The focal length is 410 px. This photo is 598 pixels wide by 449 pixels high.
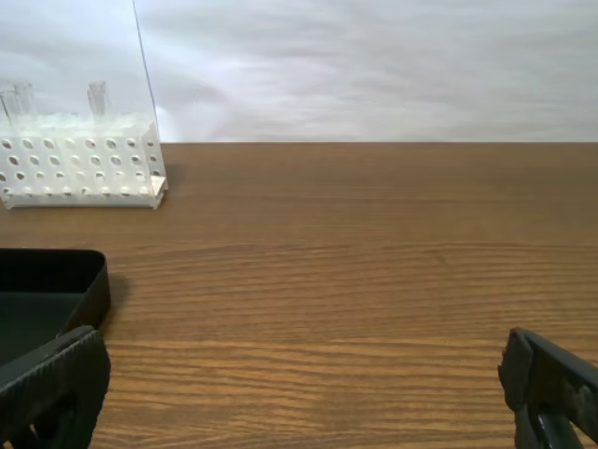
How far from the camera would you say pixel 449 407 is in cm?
26.4

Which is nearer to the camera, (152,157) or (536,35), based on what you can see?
(152,157)

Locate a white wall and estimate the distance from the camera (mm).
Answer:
[406,62], 558 mm

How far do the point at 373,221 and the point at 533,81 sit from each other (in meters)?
0.35

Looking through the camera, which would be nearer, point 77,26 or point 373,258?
point 373,258

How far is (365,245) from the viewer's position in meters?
0.41

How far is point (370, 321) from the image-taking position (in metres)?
0.33

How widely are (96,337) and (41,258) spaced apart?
0.931 feet

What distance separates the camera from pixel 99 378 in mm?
98

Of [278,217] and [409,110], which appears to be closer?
[278,217]

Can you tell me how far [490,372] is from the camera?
0.29 metres

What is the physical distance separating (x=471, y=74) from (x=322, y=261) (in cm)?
37.5

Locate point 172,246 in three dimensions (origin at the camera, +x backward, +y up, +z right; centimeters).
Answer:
(-41.0, -2.2, -12.7)

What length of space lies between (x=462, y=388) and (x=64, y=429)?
0.26 m

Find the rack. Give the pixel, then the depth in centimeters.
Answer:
(70, 162), 44.0 centimeters

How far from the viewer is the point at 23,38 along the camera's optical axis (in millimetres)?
539

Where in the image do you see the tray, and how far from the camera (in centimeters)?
(8, 270), 33.9 centimeters

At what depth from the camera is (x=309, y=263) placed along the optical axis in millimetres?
385

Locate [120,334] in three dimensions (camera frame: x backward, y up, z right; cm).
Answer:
(-31.5, -8.6, -13.8)

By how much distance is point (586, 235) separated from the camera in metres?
0.42
